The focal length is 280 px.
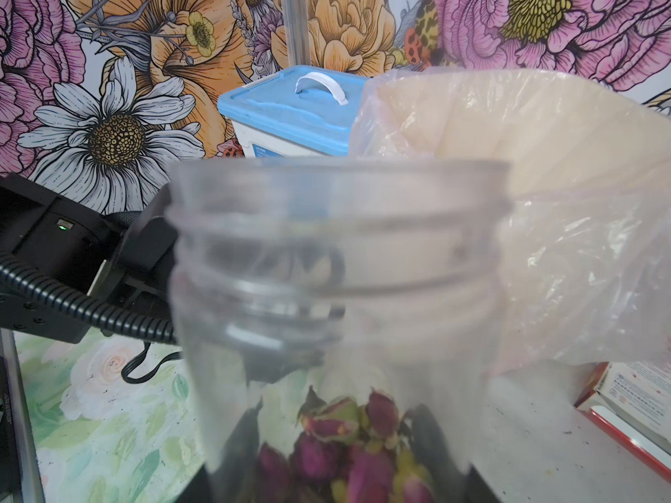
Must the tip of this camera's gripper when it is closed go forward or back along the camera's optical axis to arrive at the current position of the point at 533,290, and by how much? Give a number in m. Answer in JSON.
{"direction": "forward", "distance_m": 0.077}

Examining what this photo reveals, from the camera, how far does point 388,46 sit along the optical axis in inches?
22.31

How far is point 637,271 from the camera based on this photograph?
0.510 feet

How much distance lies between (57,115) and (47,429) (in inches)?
17.06

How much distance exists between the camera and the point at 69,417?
32.7 cm

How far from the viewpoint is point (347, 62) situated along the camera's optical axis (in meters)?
0.651

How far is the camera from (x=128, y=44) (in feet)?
1.585

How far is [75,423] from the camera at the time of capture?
0.322 m

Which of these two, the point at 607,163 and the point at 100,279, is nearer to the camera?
the point at 100,279

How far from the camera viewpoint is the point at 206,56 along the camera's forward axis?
0.573 metres

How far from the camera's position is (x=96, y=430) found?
31.7 centimetres

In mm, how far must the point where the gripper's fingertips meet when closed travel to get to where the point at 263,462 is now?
95

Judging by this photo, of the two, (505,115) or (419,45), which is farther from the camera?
(419,45)

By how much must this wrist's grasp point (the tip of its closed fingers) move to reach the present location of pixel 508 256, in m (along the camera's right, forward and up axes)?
(0.100, 0.070, 0.051)

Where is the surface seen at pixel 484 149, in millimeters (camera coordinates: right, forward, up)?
(175, 338, 112)

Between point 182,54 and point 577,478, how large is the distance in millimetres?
819

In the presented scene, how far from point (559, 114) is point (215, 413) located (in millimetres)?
395

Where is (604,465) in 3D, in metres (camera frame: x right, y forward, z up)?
(0.279, 0.285, -0.207)

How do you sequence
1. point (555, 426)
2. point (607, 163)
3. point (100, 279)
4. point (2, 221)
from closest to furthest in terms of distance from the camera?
point (100, 279), point (2, 221), point (607, 163), point (555, 426)

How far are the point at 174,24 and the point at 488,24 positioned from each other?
0.529 metres

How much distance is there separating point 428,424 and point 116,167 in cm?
65.6

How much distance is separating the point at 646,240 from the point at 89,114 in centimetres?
70.3

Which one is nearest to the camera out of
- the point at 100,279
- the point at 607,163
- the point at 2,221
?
the point at 100,279

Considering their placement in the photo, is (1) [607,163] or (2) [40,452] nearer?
(1) [607,163]

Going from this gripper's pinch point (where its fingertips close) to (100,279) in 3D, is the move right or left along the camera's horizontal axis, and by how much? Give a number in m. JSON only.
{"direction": "left", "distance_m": 0.109}

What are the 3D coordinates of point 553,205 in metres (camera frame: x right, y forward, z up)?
(0.116, 0.151, 0.023)

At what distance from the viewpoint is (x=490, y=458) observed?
0.291 meters
